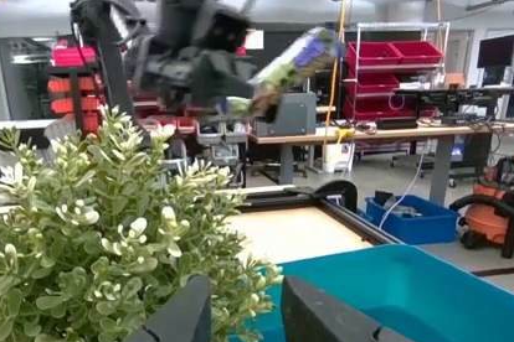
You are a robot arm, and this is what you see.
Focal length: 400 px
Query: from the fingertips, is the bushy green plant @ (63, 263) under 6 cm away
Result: no
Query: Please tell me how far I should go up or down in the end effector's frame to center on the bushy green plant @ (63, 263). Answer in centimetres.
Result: down 2.0 cm
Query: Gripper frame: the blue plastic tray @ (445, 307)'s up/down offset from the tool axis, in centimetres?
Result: down 15.4 cm
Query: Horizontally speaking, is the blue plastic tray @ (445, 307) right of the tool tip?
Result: yes
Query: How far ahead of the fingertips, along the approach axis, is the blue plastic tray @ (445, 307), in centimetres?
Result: about 23.0 cm
